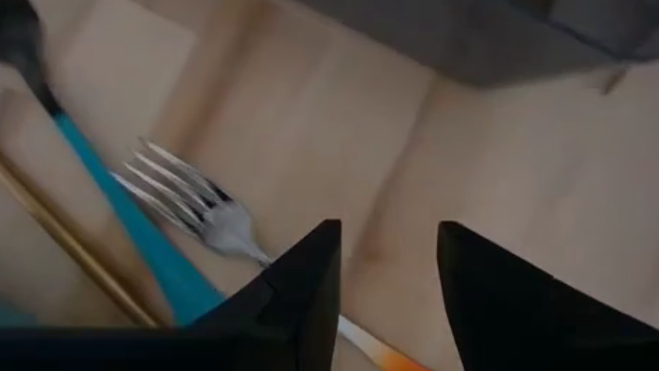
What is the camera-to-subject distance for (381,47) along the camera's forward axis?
187 mm

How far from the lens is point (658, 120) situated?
0.655 ft

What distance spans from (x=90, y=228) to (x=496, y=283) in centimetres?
15.6

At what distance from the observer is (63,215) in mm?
175

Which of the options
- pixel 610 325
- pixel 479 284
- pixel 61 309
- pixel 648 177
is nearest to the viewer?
pixel 610 325

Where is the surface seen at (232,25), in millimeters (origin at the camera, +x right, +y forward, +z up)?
(-39, 181, 64)

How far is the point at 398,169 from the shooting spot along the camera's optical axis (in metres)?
0.188

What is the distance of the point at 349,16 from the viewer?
180 millimetres

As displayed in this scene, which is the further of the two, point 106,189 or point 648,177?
point 648,177

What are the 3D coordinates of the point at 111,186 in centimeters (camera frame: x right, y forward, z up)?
(-8.2, 17.6, 0.0)

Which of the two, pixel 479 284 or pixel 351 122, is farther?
pixel 351 122

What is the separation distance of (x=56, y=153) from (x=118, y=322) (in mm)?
67

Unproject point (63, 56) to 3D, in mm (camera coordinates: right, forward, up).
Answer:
(-101, 175, 49)

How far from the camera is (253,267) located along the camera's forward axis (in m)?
0.183

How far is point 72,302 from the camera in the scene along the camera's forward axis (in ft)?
0.574

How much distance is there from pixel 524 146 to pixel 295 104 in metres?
0.100

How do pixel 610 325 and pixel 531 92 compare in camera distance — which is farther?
pixel 531 92

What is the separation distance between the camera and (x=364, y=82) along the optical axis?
18.6cm

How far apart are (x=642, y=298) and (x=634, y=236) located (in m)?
0.028

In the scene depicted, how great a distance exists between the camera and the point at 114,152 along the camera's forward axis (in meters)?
0.177

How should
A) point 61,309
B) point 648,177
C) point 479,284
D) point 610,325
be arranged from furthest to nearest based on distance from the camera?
point 648,177 > point 61,309 > point 479,284 > point 610,325

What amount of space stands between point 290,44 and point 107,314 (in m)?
0.125

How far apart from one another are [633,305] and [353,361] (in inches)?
5.07
